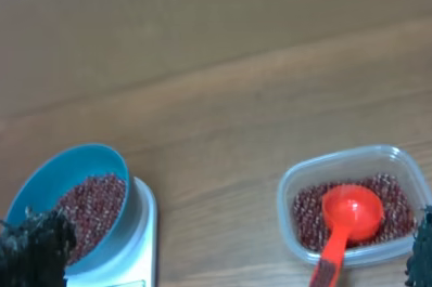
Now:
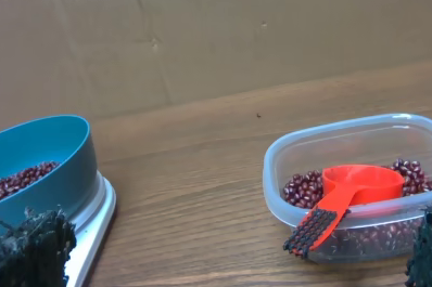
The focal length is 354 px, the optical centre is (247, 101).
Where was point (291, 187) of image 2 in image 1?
[297, 204]
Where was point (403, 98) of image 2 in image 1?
[389, 74]
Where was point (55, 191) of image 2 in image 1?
[119, 231]
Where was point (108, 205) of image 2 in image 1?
[152, 212]
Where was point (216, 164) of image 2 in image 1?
[230, 156]
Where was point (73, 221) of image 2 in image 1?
[133, 237]
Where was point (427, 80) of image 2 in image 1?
[412, 49]
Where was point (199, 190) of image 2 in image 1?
[221, 186]
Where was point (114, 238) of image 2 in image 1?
[164, 236]
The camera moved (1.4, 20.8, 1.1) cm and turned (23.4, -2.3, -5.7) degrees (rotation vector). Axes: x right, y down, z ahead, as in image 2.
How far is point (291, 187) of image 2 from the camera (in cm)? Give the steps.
Match in image 1: (297, 204)
Lens distortion: small
Without the rotation = (297, 204) rotated by (-23.4, 2.3, 5.7) degrees = (304, 403)
Parallax in y = 403 - 187 = 216 px
Pixels from centre = 403 - 101 = 302 px
Depth = (focal length * move down - pixels from centre * move ahead) / parallax = (354 * 20.8 - 302 * 1.1) / 216 = (7363.2 - 332.2) / 216 = 7031 / 216 = 32.6 cm
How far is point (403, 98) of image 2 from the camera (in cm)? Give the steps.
Match in image 1: (389, 74)
Lens distortion: small
Without the rotation = (389, 74) rotated by (-23.4, 2.3, 5.7) degrees = (410, 241)
Parallax in y = 241 - 98 = 143 px
Pixels from centre = 241 - 101 = 140 px
Depth = (focal length * move down - pixels from centre * move ahead) / parallax = (354 * 20.8 - 140 * 1.1) / 143 = (7363.2 - 154) / 143 = 7209.2 / 143 = 50.4 cm
